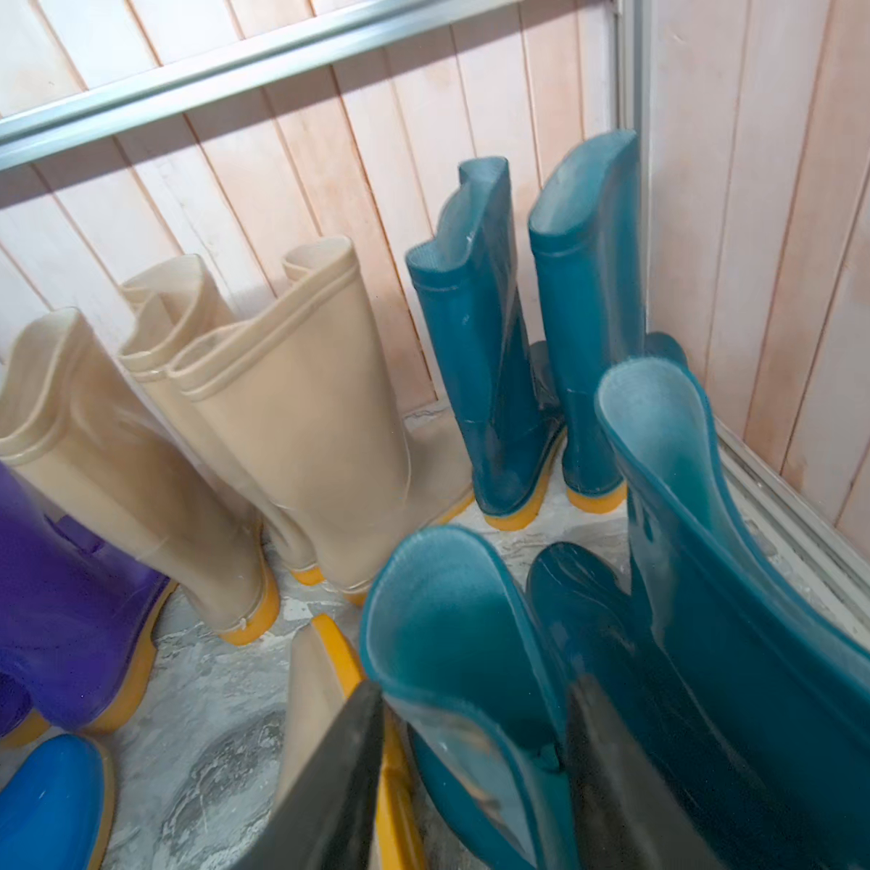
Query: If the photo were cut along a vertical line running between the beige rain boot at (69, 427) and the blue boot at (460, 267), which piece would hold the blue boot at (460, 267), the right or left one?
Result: right
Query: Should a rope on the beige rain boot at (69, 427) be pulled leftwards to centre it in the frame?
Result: no
